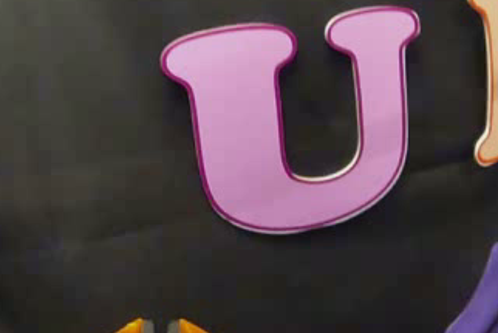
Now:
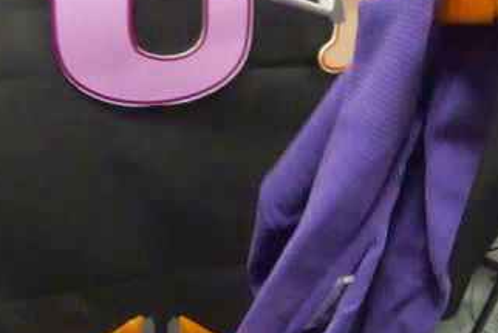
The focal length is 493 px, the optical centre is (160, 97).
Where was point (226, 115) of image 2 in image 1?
[385, 227]
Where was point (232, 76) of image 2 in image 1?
[390, 187]
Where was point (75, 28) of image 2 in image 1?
[223, 162]
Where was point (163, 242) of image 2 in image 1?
out of view
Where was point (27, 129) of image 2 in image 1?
[186, 275]
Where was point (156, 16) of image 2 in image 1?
[308, 135]
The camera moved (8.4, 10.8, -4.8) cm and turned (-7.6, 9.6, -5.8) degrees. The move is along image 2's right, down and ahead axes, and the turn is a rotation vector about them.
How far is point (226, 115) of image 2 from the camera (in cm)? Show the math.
Same point in image 1: (385, 227)
Lens distortion: too large to triangulate
Depth by eye ≈ 68.2 cm
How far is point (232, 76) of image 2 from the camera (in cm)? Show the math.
Same point in image 1: (390, 187)
Lens distortion: too large to triangulate
Depth by eye ≈ 67.3 cm
